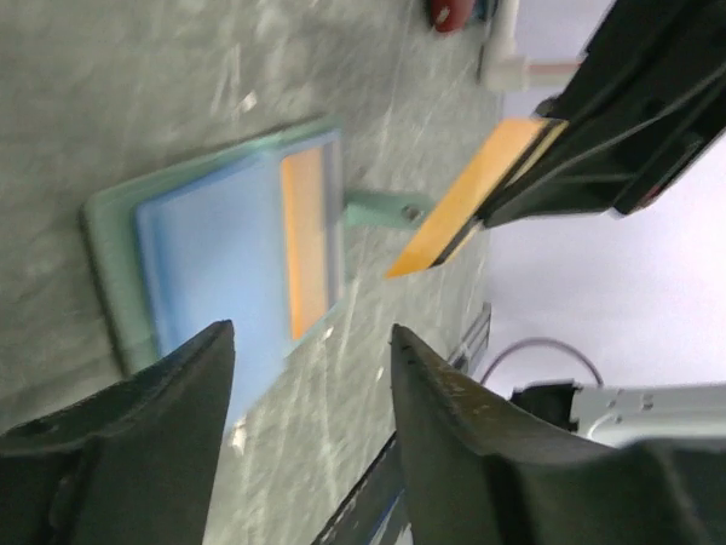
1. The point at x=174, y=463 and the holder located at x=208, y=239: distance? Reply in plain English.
The distance is about 95 millimetres.
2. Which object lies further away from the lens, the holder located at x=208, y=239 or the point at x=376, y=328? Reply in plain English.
The point at x=376, y=328 is deeper.
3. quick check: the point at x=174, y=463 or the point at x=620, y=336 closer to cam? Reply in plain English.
The point at x=174, y=463 is the nearer one.
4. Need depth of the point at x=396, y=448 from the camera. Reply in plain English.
Looks like 461 millimetres.
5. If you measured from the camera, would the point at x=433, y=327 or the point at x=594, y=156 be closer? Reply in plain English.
The point at x=594, y=156 is in front.
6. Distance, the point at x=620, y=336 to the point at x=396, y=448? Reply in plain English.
My estimate is 463 millimetres.
